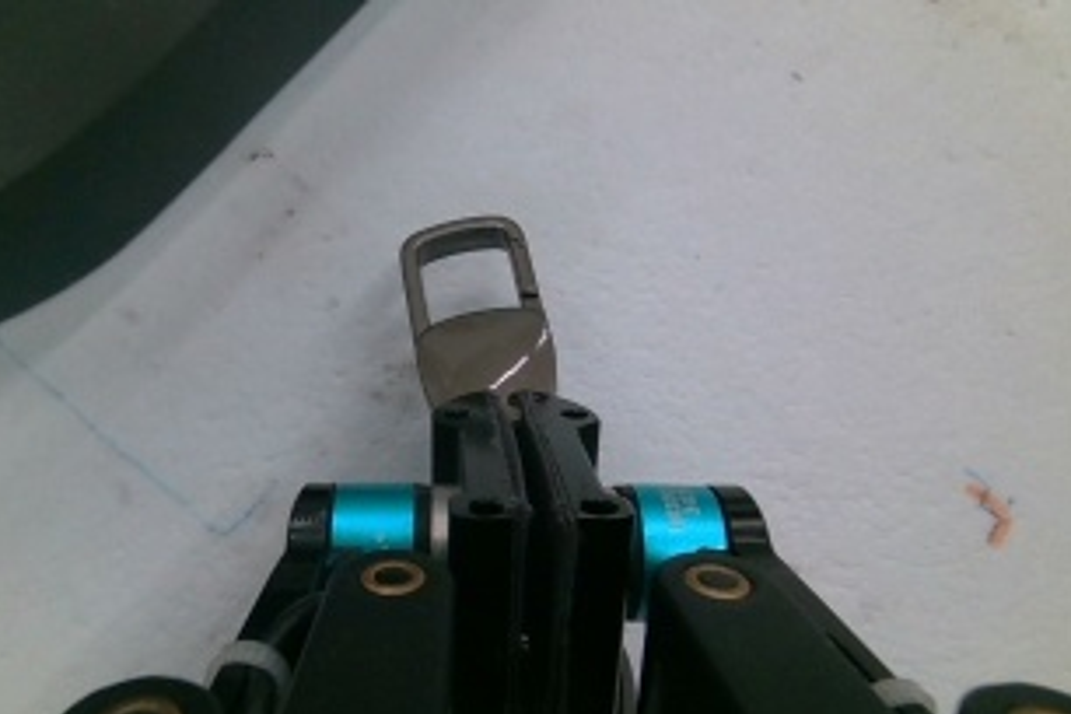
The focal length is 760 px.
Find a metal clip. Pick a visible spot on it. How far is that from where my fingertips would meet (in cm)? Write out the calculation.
Where the fingertips would meet: at (499, 470), depth ~ 11.4 cm
Metal clip: at (481, 351), depth ~ 10.8 cm
Forward = object depth - fingertip depth = 10.8 - 11.4 = -0.6 cm
Right of the fingertips ~ -0.3 cm
Down from the fingertips ~ -1.7 cm
Distance = sqrt(forward**2 + right**2 + down**2) = sqrt((-0.6)**2 + (-0.3)**2 + (-1.7)**2) = 1.8 cm
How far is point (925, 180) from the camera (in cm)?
15.2
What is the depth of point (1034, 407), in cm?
14.0
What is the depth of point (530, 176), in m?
0.15
